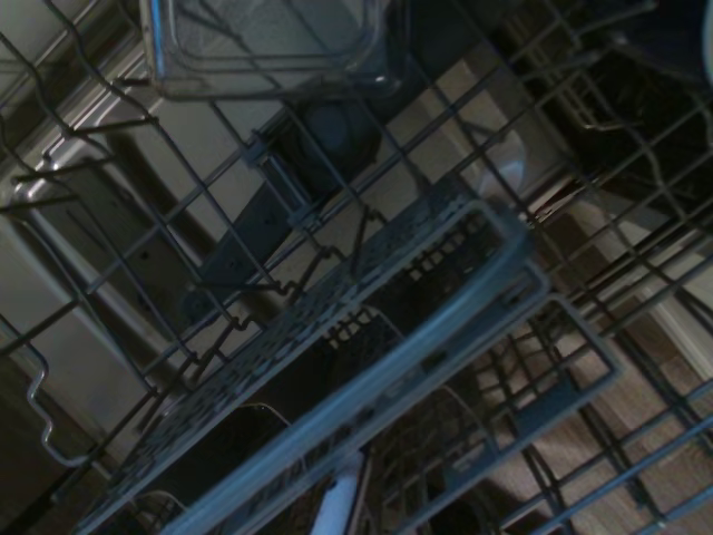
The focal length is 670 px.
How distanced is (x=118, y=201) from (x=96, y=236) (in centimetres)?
2.7

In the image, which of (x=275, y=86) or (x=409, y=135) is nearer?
(x=275, y=86)

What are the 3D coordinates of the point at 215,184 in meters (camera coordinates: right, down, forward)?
(-0.088, -0.051, 0.390)

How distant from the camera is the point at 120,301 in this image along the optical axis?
1.379 feet

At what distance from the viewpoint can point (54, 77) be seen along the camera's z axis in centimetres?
37.0

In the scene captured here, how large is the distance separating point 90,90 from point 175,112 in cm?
4.7

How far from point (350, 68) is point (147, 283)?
0.733ft

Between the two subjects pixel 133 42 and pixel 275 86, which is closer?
pixel 275 86

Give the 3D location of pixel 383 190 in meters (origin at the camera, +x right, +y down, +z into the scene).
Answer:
(0.010, -0.046, 0.376)

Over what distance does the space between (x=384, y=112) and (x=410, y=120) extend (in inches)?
0.76

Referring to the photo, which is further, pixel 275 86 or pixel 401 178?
pixel 401 178

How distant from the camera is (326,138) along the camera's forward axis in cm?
35.3

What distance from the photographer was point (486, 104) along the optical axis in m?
0.362

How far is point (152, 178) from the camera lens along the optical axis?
0.392m

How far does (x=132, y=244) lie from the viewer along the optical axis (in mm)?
404

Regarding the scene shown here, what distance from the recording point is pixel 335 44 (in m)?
0.248

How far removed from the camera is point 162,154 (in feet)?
1.272

